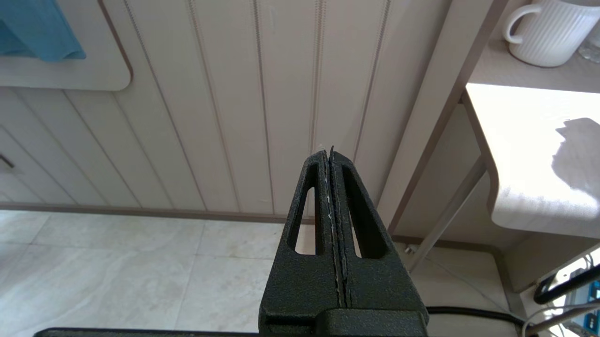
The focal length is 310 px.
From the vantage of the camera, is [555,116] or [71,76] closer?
[555,116]

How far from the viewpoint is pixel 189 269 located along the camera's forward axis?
3.318ft

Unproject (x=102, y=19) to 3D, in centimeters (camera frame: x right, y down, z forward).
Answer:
(-36.6, -28.6, 59.6)

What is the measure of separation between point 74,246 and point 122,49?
2.653 feet

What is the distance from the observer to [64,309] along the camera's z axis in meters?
0.956

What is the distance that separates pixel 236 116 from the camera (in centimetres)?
76.4

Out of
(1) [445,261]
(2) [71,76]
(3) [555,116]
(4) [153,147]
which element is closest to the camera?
(3) [555,116]

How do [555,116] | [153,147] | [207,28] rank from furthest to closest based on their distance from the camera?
[153,147] > [207,28] > [555,116]

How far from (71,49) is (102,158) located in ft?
1.256

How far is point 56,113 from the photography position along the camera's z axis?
81.1cm

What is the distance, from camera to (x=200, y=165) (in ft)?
3.000

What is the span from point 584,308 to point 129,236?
133.0 centimetres

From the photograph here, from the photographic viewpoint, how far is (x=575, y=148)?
366mm

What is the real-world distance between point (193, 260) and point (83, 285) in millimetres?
354

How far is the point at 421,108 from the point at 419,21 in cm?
15.8

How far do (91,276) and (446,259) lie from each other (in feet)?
3.879

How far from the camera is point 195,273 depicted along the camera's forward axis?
3.293 ft

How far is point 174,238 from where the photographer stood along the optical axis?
1.084 metres

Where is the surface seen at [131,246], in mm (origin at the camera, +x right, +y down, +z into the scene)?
(-568, 268, 1075)

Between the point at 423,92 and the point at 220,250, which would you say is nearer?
the point at 423,92

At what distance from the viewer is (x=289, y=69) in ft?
2.148

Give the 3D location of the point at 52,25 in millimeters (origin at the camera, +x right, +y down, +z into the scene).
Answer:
(-463, -274, 599)

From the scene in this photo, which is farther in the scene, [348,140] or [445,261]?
[445,261]
